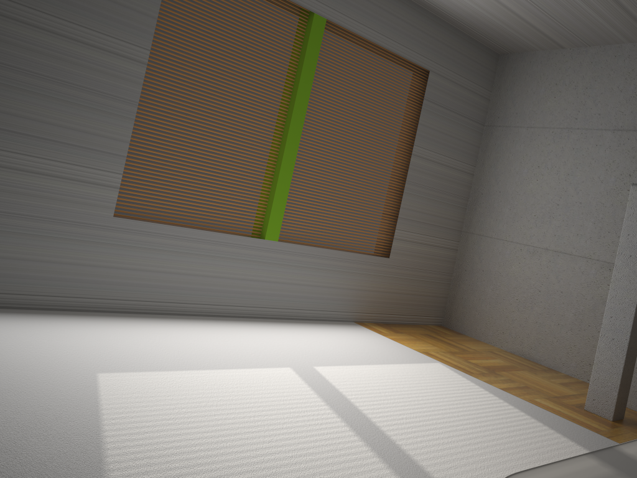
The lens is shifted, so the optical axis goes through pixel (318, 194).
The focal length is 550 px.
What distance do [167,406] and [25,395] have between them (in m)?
0.59

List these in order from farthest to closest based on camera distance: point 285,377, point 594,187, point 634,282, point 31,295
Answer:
point 594,187, point 634,282, point 31,295, point 285,377

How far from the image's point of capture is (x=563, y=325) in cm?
517

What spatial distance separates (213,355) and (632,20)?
4330 millimetres

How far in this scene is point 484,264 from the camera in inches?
233

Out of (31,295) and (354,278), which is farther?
(354,278)

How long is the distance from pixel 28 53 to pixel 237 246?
1997 mm

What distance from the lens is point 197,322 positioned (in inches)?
160

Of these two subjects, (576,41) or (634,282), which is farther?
(576,41)

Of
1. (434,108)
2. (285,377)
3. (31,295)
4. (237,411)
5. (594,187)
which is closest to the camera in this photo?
(237,411)

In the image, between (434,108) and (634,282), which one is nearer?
(634,282)

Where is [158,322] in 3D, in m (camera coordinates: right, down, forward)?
(-1.12, 0.89, 3.87)

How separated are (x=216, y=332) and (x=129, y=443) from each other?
71.5 inches

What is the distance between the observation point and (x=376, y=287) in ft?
17.9

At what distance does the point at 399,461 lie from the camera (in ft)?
8.12

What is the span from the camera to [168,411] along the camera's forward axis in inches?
97.2

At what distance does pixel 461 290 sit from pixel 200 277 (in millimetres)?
3126

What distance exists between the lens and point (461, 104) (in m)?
5.93

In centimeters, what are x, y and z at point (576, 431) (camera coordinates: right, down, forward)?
(163, 149, 346)

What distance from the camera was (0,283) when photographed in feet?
11.1

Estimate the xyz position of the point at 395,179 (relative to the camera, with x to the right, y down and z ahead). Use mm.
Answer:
(774, -155, 5542)

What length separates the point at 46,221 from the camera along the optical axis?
350 cm

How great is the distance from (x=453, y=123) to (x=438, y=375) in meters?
2.84
